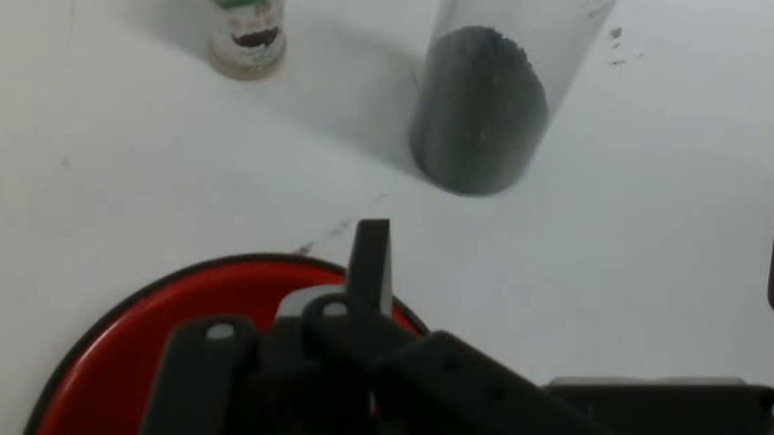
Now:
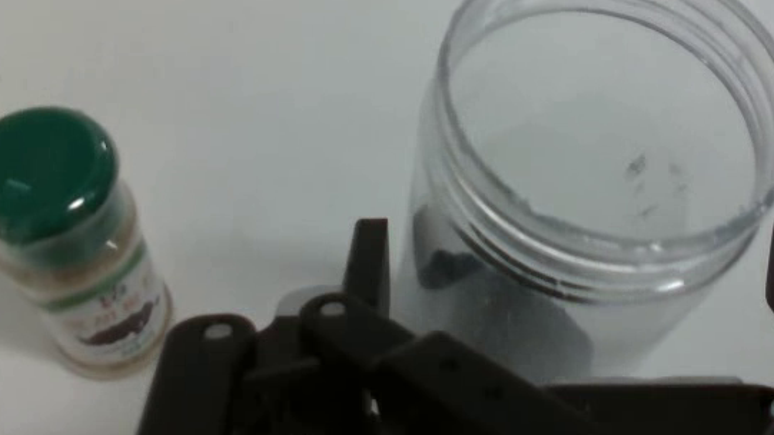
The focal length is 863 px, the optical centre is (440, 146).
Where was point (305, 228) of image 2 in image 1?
[377, 22]
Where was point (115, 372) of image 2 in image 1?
[245, 75]
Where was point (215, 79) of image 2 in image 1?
out of view
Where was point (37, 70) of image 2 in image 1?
out of view
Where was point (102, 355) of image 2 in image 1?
[241, 56]
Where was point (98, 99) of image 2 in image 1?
out of view
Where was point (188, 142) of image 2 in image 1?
out of view
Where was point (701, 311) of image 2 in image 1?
[631, 131]
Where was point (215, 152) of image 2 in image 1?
out of view
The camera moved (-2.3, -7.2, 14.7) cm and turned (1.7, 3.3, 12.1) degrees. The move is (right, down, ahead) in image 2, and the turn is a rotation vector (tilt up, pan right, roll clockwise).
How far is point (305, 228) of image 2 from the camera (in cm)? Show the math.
In image 1: (377, 22)
Lens distortion: small
Corrected for the turn = (377, 22) rotated by (-1.7, -3.3, -12.1) degrees = (305, 68)
Shift in y = 68 − 228 = -160 px
Pixels from centre = 68 − 146 = -78 px
Depth = (focal length × move down − pixels from centre × move ahead) / shift = (863 × (-7.2) − (-78) × 14.7) / (-160) = (-6213.6 − (-1146.6)) / (-160) = -5067 / (-160) = 31.7 cm
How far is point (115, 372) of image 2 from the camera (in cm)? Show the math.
In image 1: (245, 75)
Lens distortion: small
Corrected for the turn = (245, 75) rotated by (-1.7, -3.3, -12.1) degrees = (185, 148)
Shift in y = 148 − 372 = -224 px
Pixels from centre = 148 − 146 = 2 px
Depth = (focal length × move down − pixels from centre × move ahead) / shift = (863 × (-7.2) − 2 × 14.7) / (-224) = (-6213.6 − 29.4) / (-224) = -6243 / (-224) = 27.9 cm
